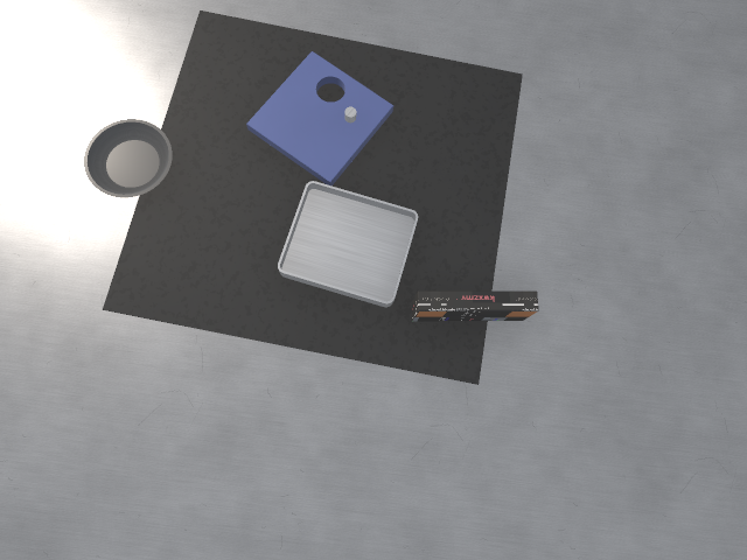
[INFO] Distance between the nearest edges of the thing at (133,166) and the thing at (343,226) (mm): 123 millimetres
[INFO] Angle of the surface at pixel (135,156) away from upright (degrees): 90°
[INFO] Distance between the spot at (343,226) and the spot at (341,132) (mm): 93 millimetres
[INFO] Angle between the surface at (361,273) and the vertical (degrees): 90°
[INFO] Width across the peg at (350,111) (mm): 11 millimetres
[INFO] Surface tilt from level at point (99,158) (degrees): 40°
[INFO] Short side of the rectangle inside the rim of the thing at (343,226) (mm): 88 millimetres
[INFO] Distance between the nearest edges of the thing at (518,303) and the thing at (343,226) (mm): 16 millimetres
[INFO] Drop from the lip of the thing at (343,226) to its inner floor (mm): 13 millimetres
